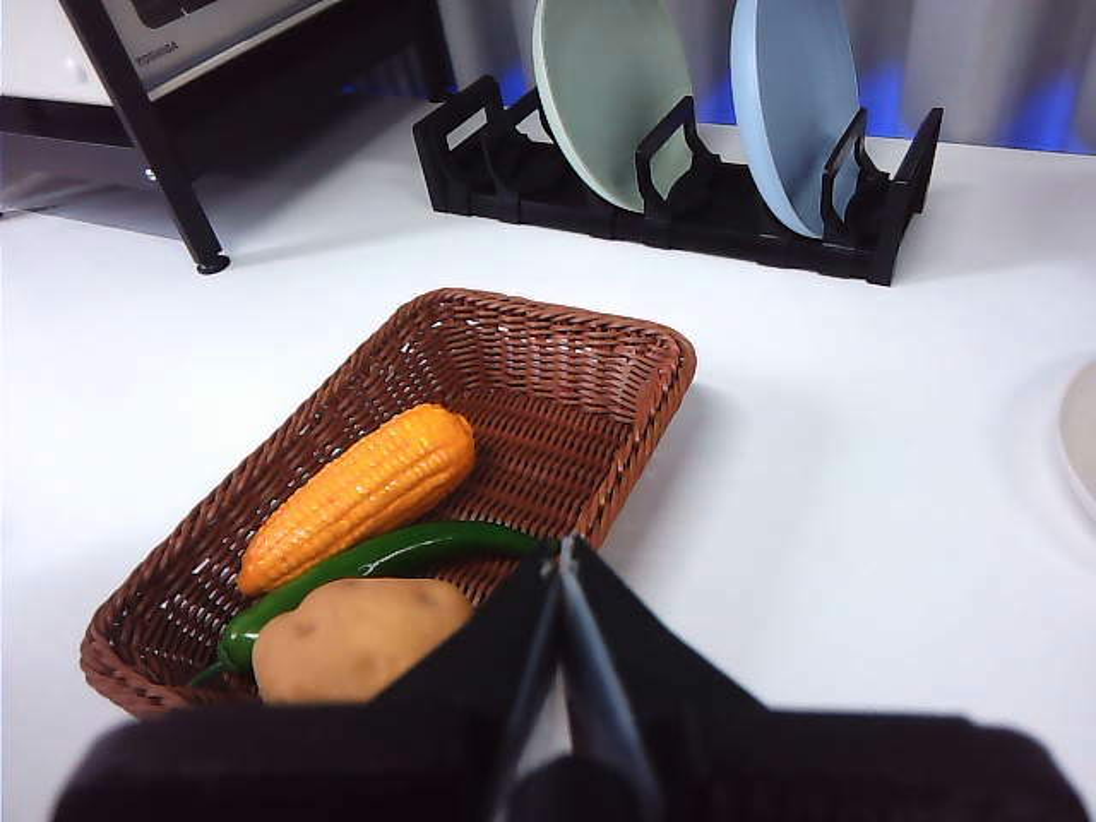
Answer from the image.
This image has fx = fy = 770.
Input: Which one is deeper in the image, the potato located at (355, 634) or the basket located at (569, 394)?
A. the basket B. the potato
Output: A.
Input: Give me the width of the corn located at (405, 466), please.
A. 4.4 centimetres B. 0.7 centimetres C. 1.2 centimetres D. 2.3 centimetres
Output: A.
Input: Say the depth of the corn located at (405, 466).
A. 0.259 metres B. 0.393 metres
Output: B.
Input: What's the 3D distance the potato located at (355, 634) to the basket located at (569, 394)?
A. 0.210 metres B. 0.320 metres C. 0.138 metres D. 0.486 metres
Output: A.
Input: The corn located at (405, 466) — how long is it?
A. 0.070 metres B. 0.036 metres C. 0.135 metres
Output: C.
